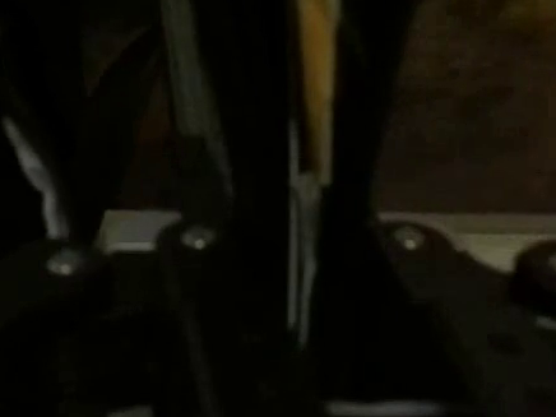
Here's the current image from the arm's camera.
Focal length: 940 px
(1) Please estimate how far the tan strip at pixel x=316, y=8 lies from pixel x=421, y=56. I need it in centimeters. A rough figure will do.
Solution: 34
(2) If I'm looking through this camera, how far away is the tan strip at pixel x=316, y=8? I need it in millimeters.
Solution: 135
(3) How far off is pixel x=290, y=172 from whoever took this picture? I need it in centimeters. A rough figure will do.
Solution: 14
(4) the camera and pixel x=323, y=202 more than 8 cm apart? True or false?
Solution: true
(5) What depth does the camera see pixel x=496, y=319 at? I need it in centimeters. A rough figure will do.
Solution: 11
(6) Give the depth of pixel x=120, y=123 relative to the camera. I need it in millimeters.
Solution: 377
